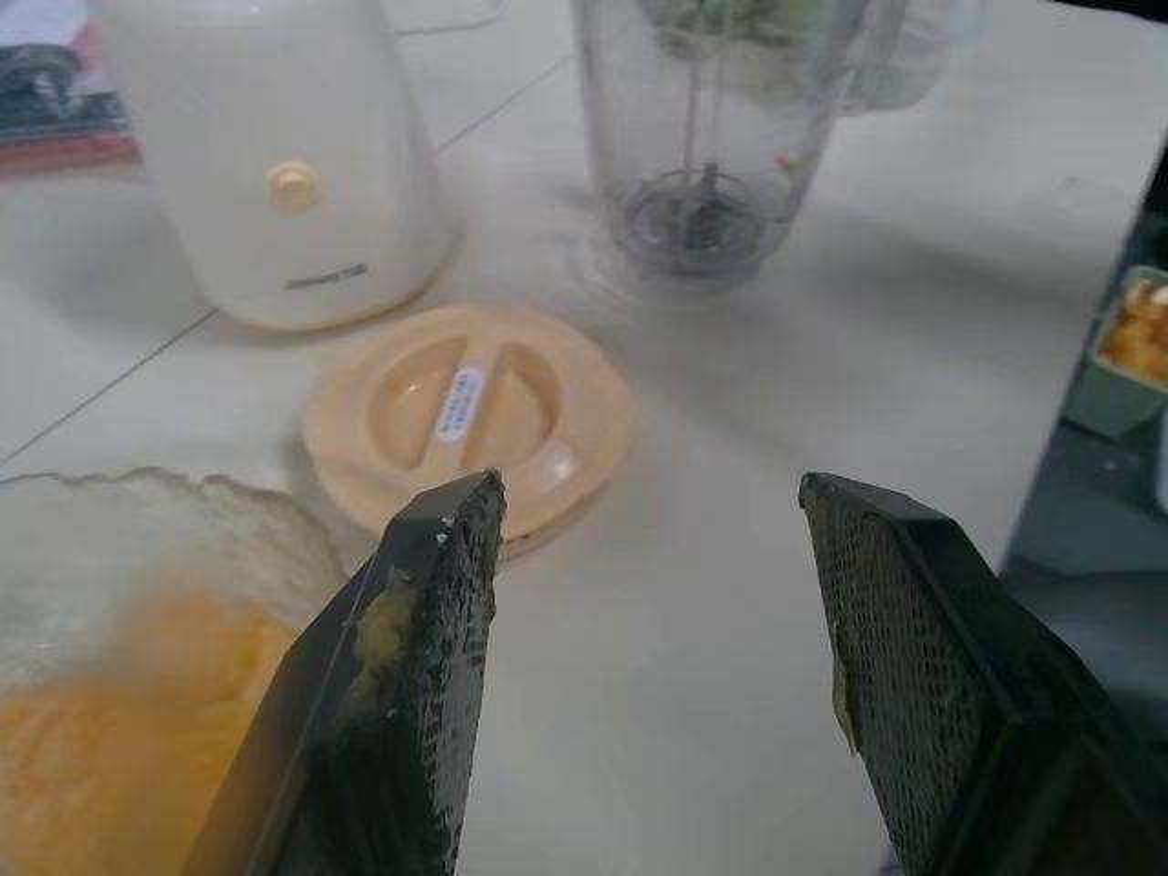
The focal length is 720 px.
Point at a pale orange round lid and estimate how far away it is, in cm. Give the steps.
Location: (464, 391)
Opposite edges: (313, 394), (627, 453)
Apparent size = sqrt((627 - 313)^2 + (453 - 394)^2) = 319 px
Real size ≈ 13.4 cm
Distance = focal length * real size / apparent size = 720 * 13.4 / 319 = 30.2 cm
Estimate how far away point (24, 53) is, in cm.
43.5
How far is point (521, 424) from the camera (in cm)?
29.6
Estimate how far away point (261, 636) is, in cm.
23.3
